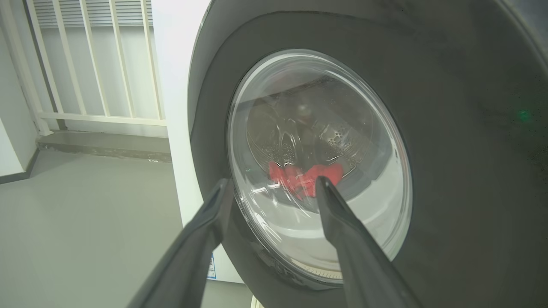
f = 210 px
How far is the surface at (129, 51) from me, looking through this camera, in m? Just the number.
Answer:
1.146
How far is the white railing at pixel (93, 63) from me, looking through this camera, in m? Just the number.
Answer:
1.152
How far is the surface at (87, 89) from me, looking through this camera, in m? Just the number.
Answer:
1.240
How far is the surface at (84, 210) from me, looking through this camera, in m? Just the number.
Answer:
0.918
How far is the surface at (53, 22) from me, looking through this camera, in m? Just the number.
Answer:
1.063
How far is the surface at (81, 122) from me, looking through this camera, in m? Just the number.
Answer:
1.380
